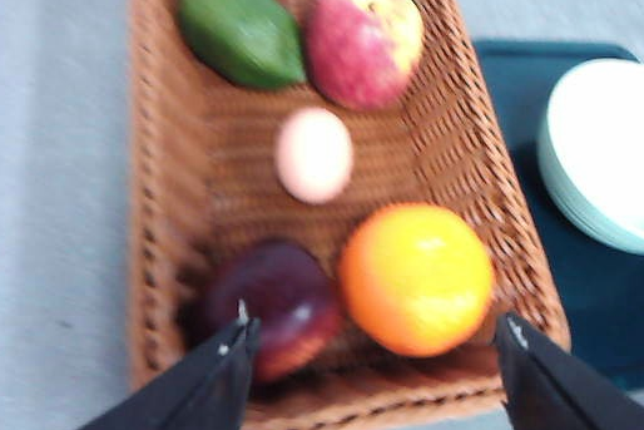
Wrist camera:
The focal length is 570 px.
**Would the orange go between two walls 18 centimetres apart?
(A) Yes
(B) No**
(A)

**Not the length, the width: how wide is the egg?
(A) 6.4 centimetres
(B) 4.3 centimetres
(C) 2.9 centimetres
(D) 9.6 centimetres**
(B)

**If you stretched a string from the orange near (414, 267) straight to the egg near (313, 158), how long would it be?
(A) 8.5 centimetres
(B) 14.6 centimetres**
(A)

